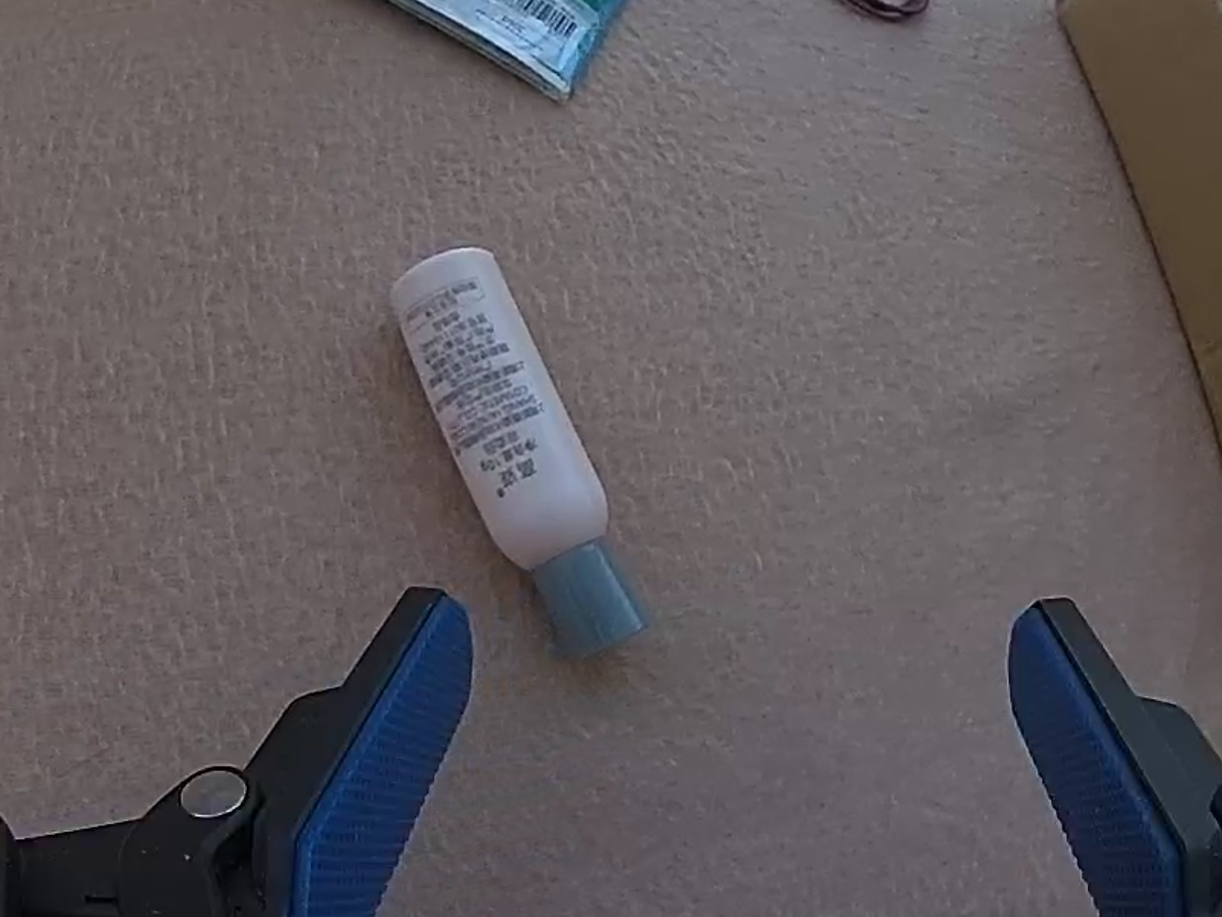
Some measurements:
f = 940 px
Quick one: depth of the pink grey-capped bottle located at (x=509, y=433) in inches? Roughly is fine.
Around 6 inches.
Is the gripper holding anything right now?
No, its jaws are empty
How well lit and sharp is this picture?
The lighting is rather dim and the image is a little soft, so the small print is hard to read.
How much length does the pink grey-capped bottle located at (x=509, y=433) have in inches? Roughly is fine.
Around 3 inches.
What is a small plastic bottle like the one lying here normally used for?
Holding a liquid or lotion
